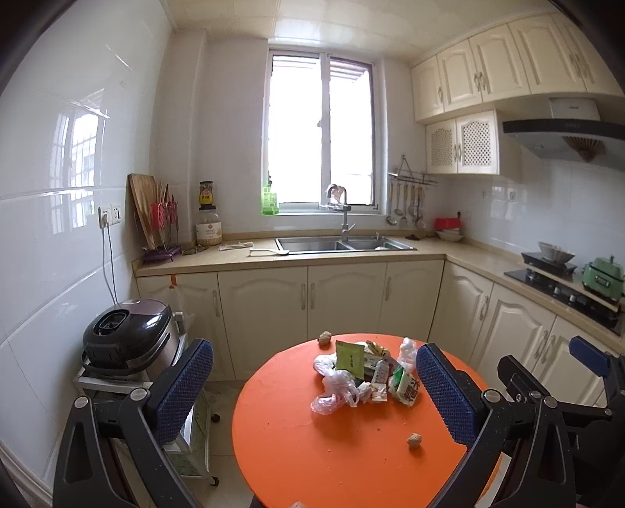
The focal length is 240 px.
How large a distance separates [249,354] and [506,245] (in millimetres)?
2035

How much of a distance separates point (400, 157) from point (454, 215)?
2.569 ft

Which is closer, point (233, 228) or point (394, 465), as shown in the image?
point (394, 465)

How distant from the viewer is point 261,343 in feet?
4.65

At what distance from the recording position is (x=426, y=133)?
1873mm

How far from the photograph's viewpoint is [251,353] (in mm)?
1425

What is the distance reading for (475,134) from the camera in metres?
1.32

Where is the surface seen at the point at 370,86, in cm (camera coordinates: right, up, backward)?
(53.5, 161.8, -176.2)

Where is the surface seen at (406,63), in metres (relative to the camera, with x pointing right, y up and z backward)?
(0.902, 1.922, -1.621)

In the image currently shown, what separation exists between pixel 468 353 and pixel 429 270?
644 millimetres

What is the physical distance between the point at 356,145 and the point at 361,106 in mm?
394

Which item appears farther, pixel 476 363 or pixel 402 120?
pixel 402 120

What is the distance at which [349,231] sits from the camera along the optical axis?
1.92m

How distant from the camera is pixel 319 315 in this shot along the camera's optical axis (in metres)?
1.43

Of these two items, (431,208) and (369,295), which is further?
(431,208)

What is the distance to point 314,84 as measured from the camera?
5.505ft

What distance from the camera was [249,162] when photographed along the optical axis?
1631 mm
